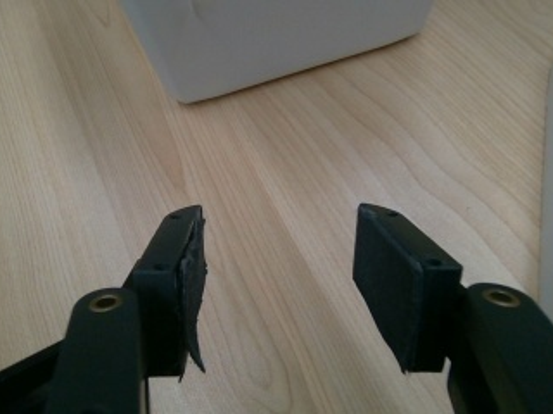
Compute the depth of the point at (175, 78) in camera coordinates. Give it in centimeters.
Approximately 18.8 cm
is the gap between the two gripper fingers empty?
Yes, nothing is held between the fingers.
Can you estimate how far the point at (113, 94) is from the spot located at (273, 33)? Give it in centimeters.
Approximately 10.9 cm
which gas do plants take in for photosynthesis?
Carbon dioxide
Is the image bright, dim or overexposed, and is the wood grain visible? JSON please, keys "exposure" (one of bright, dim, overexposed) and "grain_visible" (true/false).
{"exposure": "dim", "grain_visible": true}
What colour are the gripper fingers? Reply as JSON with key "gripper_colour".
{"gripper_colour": "black"}
